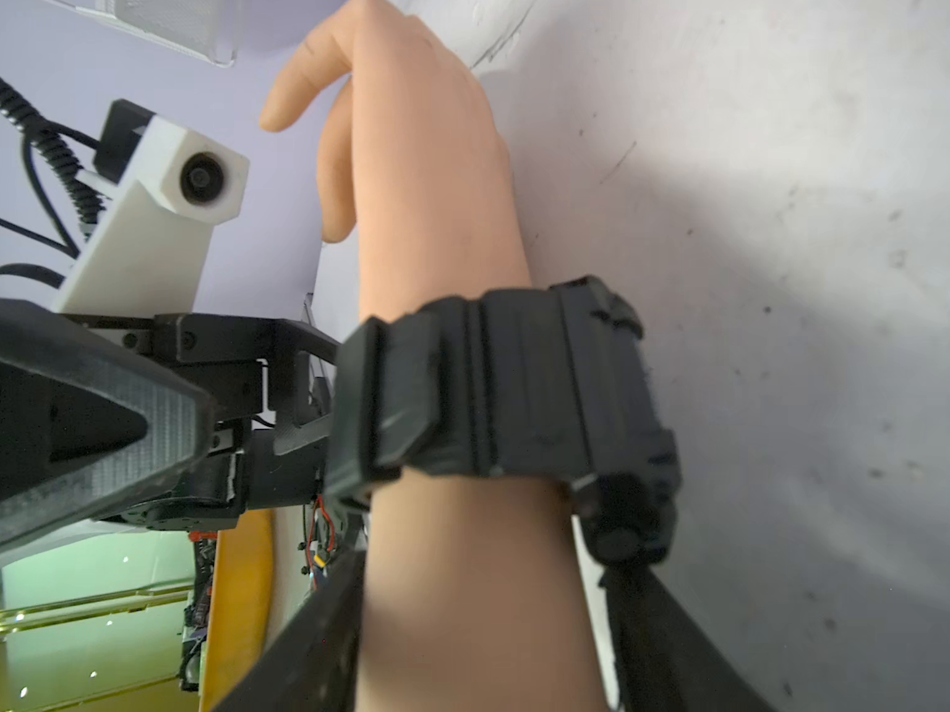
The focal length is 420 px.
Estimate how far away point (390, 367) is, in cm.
7.6
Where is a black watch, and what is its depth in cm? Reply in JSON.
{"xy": [501, 385], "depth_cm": 6.9}
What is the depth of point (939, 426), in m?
0.063
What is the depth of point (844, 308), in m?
0.073
